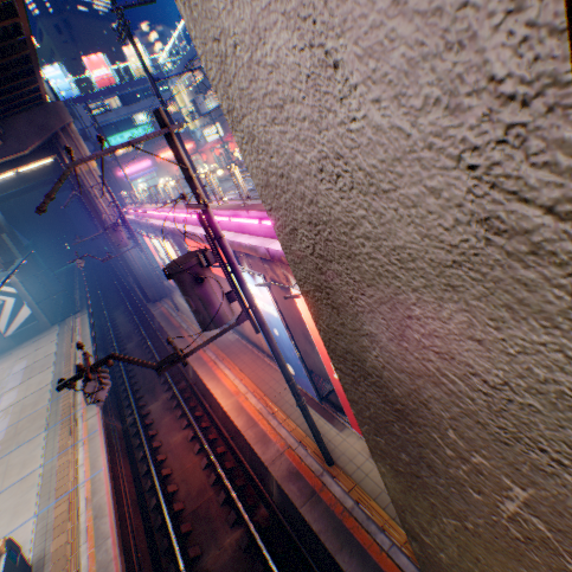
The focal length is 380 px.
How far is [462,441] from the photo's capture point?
157 cm

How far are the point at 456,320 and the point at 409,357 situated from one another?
0.42m

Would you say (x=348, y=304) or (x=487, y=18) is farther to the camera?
(x=348, y=304)

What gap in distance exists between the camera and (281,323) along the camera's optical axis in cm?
1050

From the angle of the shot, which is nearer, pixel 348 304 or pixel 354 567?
pixel 348 304

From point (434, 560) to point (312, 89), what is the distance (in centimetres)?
323

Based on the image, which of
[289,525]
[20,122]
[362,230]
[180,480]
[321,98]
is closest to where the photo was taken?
[321,98]

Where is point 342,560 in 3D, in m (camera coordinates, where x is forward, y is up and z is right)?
(8.76, -6.09, 1.30)

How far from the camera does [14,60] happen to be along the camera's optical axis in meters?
17.8

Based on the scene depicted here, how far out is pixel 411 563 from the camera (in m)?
8.12

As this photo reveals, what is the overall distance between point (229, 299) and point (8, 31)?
15298mm

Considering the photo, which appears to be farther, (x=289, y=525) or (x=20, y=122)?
(x=20, y=122)

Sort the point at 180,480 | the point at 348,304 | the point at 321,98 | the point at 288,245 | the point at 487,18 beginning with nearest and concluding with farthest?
the point at 487,18 → the point at 321,98 → the point at 348,304 → the point at 288,245 → the point at 180,480

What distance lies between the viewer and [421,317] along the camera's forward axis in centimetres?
135

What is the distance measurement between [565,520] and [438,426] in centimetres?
51

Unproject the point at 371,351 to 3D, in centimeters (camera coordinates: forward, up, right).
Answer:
(184, -31, 42)

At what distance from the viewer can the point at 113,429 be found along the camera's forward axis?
18589 mm

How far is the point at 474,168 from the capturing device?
853 mm

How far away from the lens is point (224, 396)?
16.1m

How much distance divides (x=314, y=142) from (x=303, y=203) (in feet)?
1.10

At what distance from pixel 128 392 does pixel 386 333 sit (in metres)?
23.1

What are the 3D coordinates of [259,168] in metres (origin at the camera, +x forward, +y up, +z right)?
(1.80, 0.57, -0.12)

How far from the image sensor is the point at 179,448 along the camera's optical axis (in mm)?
16420
